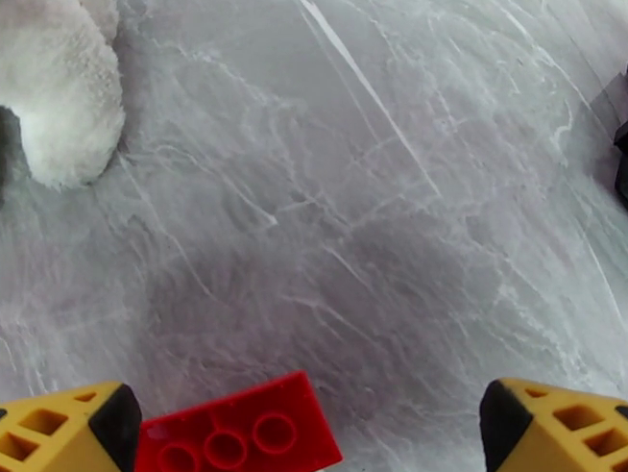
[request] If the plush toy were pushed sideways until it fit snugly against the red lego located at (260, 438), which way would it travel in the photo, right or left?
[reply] Right
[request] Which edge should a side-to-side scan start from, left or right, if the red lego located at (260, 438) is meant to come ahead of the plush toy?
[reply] Right
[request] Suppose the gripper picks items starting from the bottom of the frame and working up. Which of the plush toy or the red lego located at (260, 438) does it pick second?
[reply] The plush toy
